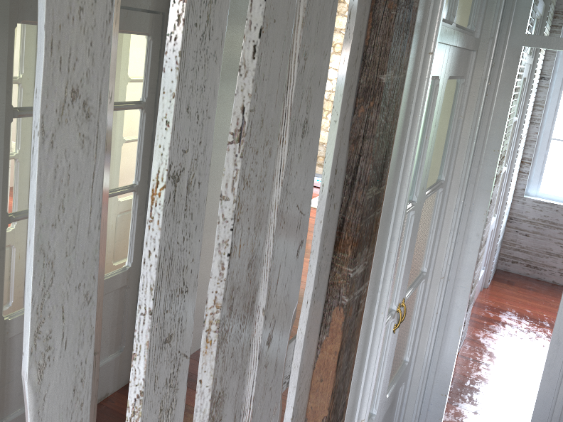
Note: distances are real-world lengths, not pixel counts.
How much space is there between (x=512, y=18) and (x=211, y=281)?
7.36 ft

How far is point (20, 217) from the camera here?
2578mm

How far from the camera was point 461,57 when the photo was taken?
239cm

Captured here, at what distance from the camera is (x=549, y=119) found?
6.28 m

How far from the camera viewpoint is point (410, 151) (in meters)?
1.69

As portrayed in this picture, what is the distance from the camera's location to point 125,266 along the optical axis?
11.1 ft

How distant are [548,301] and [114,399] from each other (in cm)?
417

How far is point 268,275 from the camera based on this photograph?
114 centimetres

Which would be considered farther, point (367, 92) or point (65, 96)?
point (367, 92)

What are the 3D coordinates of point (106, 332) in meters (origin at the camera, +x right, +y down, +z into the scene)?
(-0.93, 0.65, 3.36)

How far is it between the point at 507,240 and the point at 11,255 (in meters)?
4.83

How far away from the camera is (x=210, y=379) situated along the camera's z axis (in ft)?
3.35

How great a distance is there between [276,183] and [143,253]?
36 centimetres

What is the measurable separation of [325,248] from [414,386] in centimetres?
189

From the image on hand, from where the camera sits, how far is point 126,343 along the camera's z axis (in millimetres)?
3526

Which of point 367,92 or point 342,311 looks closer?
point 367,92

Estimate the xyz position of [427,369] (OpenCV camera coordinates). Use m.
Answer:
(0.68, 0.74, 3.03)

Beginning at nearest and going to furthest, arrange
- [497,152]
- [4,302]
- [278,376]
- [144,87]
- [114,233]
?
[278,376] < [497,152] < [144,87] < [4,302] < [114,233]

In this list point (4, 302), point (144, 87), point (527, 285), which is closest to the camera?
point (144, 87)

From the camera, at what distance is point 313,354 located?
1502mm

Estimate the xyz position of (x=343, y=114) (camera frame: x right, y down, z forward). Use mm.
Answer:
(129, -200, 1302)

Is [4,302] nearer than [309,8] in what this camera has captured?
No

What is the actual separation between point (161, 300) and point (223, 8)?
0.38m
